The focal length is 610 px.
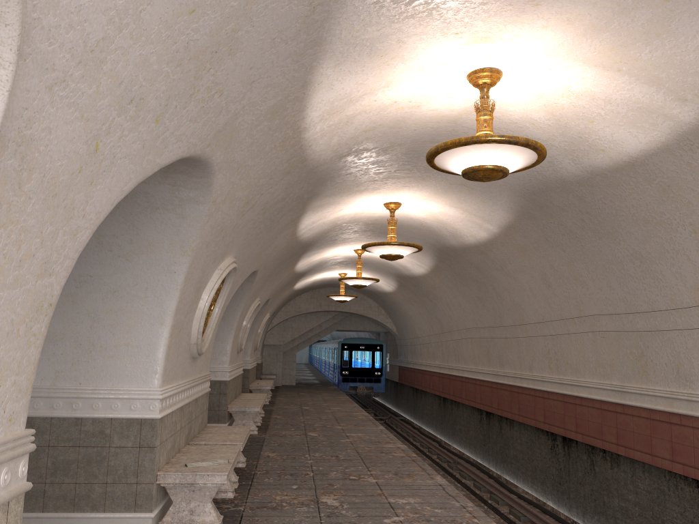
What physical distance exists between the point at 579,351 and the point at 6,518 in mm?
8432

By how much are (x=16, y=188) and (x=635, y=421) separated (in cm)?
784

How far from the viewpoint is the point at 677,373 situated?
22.8 feet

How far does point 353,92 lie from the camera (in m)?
5.04

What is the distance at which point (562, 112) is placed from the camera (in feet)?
18.9

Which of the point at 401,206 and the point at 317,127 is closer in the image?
the point at 317,127

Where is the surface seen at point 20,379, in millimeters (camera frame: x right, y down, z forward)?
(-1357, 486, 2499)

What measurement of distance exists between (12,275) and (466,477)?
11711mm

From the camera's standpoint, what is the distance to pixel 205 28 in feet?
9.03

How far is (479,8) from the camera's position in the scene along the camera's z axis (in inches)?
165

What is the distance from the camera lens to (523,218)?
8.66 metres

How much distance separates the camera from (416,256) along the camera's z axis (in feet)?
46.1

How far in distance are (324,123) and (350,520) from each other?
372 centimetres

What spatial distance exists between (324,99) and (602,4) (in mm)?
2115

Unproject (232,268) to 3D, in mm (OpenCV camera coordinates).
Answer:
(-1335, 74, 6903)

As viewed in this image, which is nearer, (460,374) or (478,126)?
(478,126)

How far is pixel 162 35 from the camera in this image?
249cm

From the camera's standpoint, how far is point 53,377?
206 inches

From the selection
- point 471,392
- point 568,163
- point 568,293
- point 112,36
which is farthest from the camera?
point 471,392

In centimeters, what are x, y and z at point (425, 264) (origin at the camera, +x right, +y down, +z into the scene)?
(179, 6, 1424)

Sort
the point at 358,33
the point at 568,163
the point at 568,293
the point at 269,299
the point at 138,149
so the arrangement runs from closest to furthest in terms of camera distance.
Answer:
1. the point at 138,149
2. the point at 358,33
3. the point at 568,163
4. the point at 568,293
5. the point at 269,299

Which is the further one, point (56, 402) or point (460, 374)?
point (460, 374)

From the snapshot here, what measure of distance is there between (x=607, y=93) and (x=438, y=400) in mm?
14466
